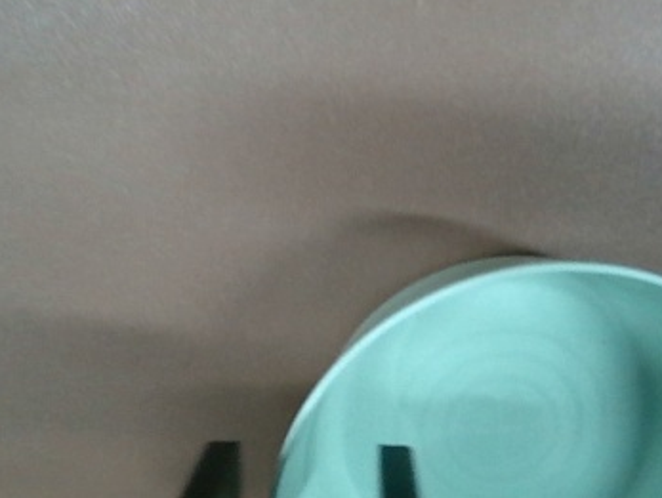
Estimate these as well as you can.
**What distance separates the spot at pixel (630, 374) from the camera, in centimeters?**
19.7 cm

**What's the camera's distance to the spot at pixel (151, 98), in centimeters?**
17.9 cm

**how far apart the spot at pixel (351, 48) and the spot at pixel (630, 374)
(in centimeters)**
11.3 cm

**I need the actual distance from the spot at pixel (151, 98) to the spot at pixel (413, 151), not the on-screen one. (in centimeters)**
6.5 cm

